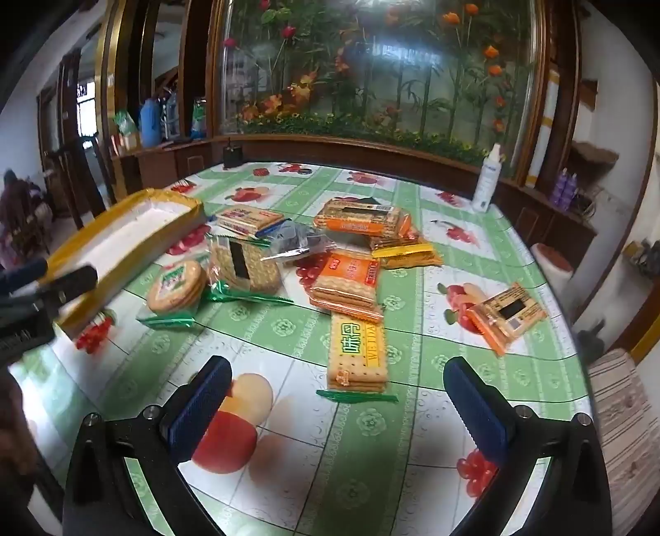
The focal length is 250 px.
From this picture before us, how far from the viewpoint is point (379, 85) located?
995mm

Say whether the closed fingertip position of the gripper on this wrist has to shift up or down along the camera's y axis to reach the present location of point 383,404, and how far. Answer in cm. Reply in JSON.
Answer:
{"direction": "down", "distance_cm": 5.8}

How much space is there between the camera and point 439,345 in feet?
0.752

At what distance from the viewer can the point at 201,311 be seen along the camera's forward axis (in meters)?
0.236

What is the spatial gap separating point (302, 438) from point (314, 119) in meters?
1.423

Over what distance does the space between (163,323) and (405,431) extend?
233 mm

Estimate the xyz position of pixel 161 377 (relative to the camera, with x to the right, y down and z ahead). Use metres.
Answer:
(-0.154, 0.082, 0.174)

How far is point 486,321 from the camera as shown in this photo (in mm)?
238

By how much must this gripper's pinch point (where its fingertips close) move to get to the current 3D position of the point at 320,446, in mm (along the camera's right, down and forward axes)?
(-13, 79, 24)

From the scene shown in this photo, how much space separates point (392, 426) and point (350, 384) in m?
0.047

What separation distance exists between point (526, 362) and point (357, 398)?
19.6 centimetres

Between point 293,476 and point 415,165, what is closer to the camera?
point 293,476

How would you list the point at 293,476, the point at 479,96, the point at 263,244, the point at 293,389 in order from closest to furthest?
the point at 293,476
the point at 293,389
the point at 263,244
the point at 479,96

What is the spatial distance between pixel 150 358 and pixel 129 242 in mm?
262

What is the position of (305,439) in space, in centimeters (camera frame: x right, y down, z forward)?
(-2.2, 11.1, 15.6)

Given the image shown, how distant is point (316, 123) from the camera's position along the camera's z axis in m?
1.172

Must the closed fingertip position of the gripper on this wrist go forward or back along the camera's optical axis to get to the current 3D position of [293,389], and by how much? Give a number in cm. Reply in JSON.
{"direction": "forward", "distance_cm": 5.7}

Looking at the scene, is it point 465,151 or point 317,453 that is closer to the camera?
point 317,453

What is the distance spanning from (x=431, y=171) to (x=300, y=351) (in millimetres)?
1252

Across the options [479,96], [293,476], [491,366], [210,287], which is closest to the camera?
[293,476]

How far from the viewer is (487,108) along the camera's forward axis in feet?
3.039

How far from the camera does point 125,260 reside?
0.236 metres

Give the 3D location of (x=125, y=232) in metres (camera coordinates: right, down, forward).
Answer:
(-0.388, -0.095, 0.338)

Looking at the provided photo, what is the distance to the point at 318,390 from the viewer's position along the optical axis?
187 millimetres

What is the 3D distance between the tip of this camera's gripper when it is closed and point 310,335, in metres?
0.105

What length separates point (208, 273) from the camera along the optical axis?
0.217m
